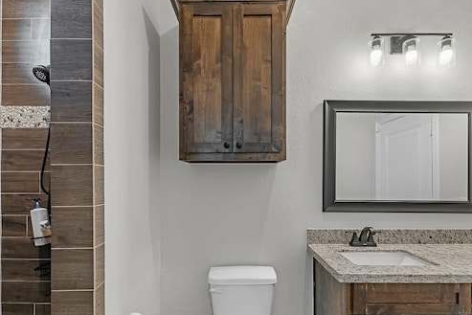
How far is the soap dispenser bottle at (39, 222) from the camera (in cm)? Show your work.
Edges: (38, 198), (40, 246)
Actual span ≈ 23.5 cm
Span in pixels = sqrt((40 - 38)^2 + (246 - 198)^2) = 48 px
Focal length ≈ 400 px
Depth = focal length * actual span / span in pixels = 400 * 23.5 / 48 = 195.8 cm
